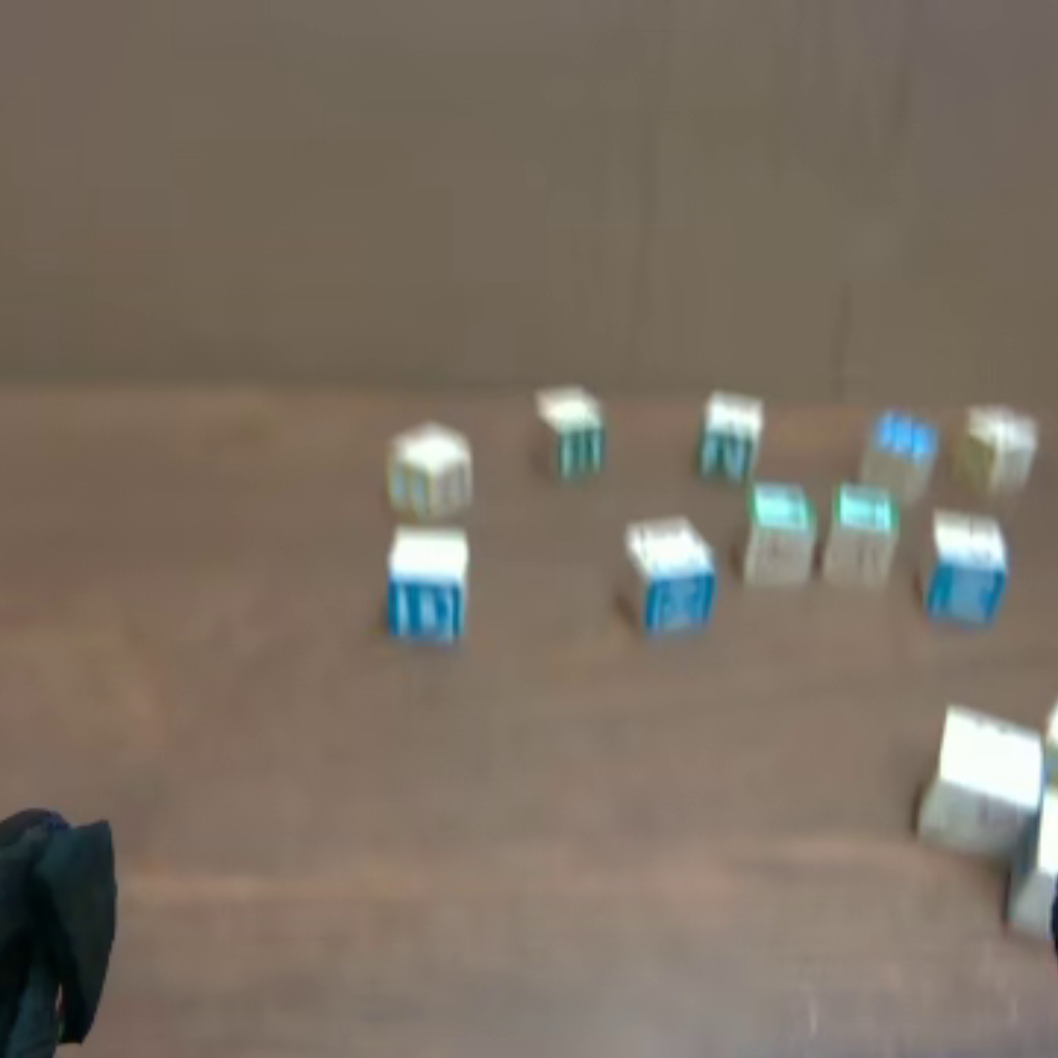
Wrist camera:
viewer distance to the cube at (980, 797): 11.9 inches.
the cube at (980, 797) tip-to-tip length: 1.8 inches.
